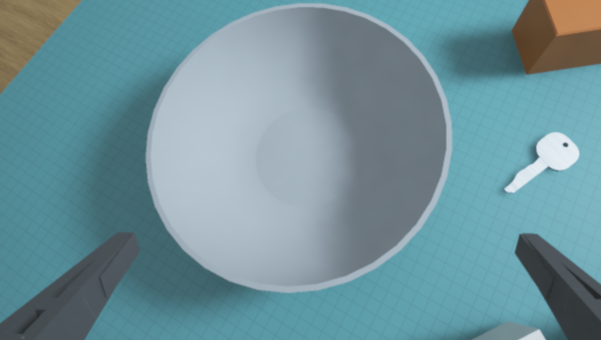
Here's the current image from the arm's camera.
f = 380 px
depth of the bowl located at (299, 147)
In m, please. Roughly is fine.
0.27 m.
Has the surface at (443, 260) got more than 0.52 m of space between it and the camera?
No.
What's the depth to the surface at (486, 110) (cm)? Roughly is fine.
26 cm.
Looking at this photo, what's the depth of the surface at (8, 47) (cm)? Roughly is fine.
136 cm.
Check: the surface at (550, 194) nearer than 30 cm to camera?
Yes.
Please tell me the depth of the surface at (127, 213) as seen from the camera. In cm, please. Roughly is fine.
28 cm.
